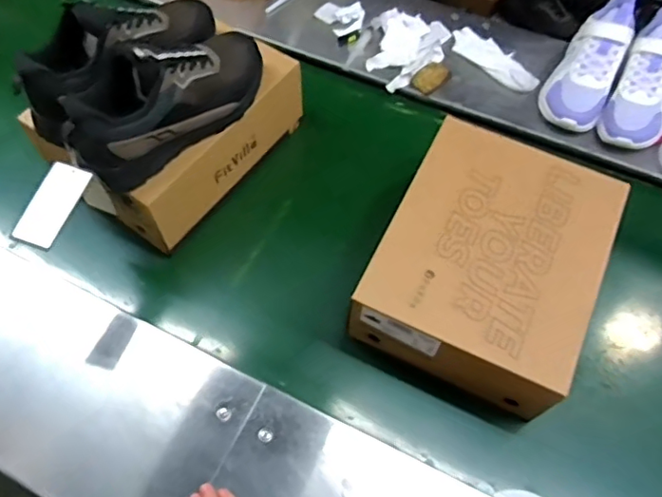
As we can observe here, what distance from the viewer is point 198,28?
832mm

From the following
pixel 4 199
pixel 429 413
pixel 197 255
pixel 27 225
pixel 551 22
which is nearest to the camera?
pixel 27 225

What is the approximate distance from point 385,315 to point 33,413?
45.8 centimetres

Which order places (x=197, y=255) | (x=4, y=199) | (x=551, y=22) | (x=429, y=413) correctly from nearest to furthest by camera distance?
(x=429, y=413) → (x=197, y=255) → (x=4, y=199) → (x=551, y=22)

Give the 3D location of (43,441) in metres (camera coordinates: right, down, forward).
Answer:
(-0.351, 0.235, 0.669)

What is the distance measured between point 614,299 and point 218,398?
545 mm

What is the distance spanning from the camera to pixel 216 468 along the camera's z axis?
661 mm

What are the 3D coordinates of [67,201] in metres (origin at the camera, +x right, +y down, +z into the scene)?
(-0.306, -0.054, 0.645)

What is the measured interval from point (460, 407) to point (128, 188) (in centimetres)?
51.0

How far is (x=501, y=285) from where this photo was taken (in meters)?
0.69

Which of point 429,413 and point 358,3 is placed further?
point 358,3

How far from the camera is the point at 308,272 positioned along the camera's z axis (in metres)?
0.79

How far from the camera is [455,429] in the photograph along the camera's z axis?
736 millimetres

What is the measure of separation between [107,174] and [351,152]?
38.1 cm

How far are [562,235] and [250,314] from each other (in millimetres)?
422

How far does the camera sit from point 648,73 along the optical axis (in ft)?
2.86

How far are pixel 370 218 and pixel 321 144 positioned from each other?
0.647 ft

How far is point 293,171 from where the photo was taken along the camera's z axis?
35.36 inches

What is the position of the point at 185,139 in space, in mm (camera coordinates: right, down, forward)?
(-194, -145, 746)

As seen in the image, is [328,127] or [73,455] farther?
[328,127]

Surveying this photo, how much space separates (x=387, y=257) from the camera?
68.5cm

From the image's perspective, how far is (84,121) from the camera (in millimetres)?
643

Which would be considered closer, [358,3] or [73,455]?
[73,455]
